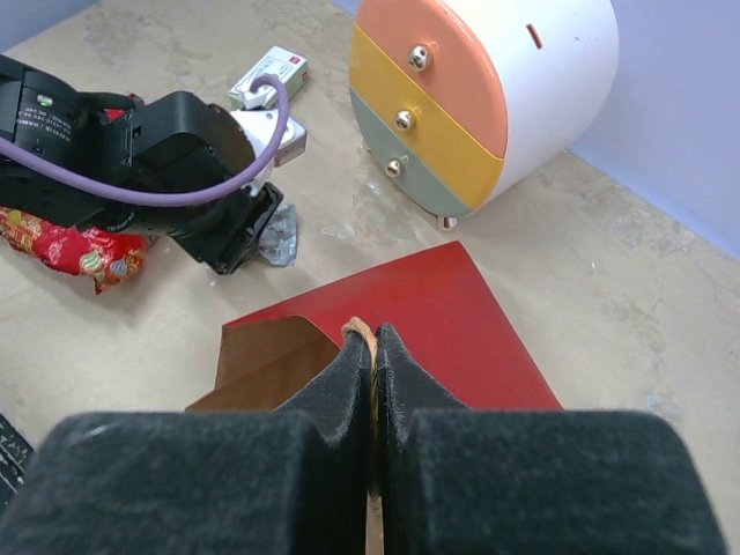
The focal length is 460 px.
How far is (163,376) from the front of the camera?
471 millimetres

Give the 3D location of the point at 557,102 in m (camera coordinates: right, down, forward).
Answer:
(0.165, -0.166, 0.412)

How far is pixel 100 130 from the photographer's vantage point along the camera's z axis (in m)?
0.299

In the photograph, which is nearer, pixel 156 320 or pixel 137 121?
pixel 137 121

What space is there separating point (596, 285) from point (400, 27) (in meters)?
0.378

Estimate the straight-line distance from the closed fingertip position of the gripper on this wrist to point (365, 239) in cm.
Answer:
41.6

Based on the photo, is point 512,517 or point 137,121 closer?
point 512,517

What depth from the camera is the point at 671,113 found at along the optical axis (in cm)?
54.6

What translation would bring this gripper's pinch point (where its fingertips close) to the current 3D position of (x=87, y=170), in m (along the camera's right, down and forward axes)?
(-0.177, -0.085, 0.126)

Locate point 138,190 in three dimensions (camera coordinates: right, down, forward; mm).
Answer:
(-157, -61, 296)

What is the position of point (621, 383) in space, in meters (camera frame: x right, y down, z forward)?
(0.279, 0.114, 0.515)

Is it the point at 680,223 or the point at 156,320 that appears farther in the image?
the point at 680,223

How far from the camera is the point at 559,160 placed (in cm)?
64.4

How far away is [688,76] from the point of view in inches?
19.93

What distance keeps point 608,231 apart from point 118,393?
2.027 feet

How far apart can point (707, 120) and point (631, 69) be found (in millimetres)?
105

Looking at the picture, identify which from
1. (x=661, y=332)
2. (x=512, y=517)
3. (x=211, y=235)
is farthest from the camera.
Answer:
(x=661, y=332)

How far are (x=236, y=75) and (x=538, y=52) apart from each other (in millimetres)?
448

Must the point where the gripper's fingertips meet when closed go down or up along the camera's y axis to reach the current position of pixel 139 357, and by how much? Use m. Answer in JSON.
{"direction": "down", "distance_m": 0.063}

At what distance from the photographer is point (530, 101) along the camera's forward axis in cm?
38.7

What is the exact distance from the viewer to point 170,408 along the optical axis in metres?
0.459

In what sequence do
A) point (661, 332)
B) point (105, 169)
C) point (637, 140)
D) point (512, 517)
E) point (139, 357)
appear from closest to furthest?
point (512, 517), point (105, 169), point (139, 357), point (661, 332), point (637, 140)

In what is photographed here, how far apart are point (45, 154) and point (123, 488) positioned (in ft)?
0.943

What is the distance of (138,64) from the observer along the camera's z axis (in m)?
0.645

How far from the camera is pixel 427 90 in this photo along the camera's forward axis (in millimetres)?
426

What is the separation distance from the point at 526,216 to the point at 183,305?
0.439 m

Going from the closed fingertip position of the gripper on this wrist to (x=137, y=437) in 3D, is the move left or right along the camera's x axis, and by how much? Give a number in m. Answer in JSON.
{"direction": "left", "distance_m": 0.017}
